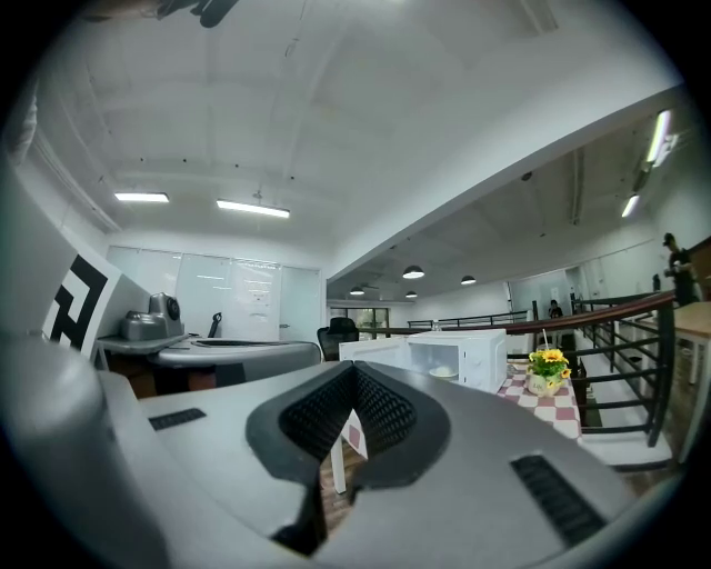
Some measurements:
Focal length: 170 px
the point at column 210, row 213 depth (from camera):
9.9 feet
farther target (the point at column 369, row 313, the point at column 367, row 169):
the point at column 369, row 313
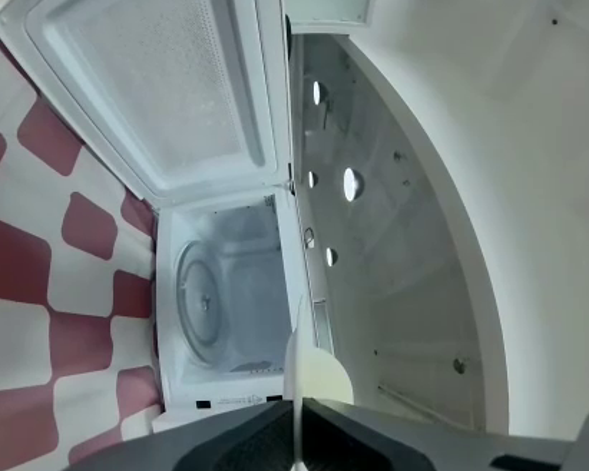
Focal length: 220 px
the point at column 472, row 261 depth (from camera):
3.8 feet
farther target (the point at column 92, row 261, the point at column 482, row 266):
the point at column 482, row 266
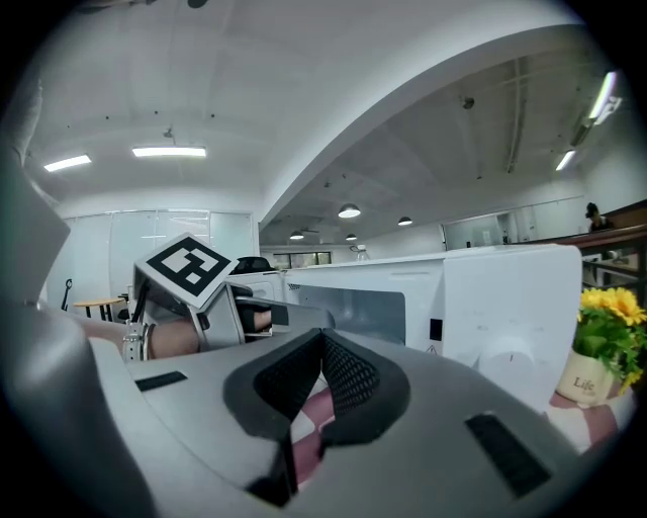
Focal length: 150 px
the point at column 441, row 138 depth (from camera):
7.4 feet
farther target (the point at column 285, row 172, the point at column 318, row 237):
the point at column 318, row 237
